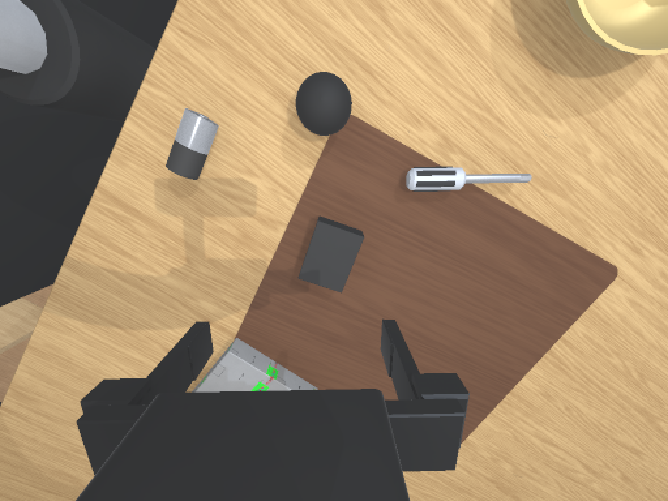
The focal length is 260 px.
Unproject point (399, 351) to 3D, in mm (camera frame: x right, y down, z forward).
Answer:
(26, 40, 105)

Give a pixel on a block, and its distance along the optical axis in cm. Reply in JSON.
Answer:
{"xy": [330, 255], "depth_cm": 23.8}

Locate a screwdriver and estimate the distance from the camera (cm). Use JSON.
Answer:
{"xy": [454, 179], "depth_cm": 22.1}

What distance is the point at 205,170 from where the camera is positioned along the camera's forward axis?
0.792 ft

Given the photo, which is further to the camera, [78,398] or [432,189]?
[78,398]

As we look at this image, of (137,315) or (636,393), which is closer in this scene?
(137,315)

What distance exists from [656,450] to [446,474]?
275mm

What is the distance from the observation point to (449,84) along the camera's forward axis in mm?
218

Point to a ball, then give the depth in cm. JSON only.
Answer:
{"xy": [324, 103], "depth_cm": 18.3}

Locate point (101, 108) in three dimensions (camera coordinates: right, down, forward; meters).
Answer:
(-0.214, -0.130, 0.243)

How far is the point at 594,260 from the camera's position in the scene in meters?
0.263

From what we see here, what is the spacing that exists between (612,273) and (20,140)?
87.8cm

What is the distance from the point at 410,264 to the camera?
0.873 feet

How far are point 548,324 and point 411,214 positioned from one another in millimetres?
199

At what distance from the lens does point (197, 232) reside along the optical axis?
260 millimetres

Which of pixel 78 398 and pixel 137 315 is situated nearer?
pixel 137 315

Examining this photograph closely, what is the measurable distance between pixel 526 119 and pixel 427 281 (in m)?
0.166

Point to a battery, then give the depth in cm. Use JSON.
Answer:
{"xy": [191, 145], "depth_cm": 21.1}

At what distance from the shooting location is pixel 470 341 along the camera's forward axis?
294 millimetres

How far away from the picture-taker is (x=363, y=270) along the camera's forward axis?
26.9 cm

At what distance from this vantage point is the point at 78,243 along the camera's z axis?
264 millimetres
